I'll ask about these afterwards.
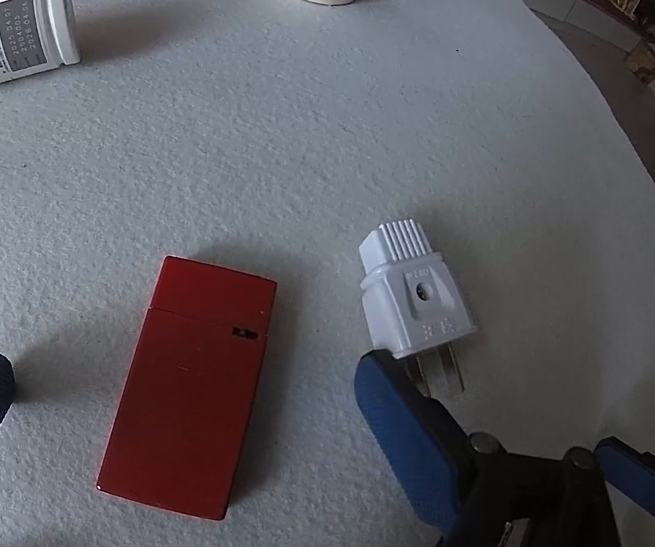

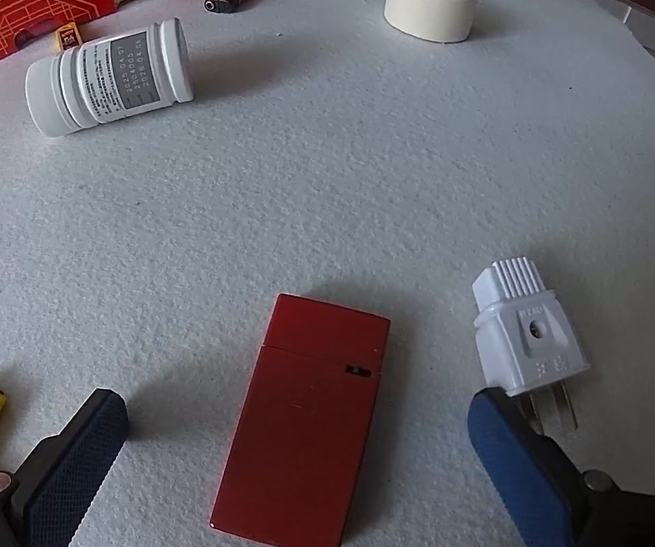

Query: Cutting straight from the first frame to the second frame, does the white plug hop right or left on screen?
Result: Right
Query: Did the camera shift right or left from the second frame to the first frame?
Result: Right
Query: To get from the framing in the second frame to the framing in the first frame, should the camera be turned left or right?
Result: Right
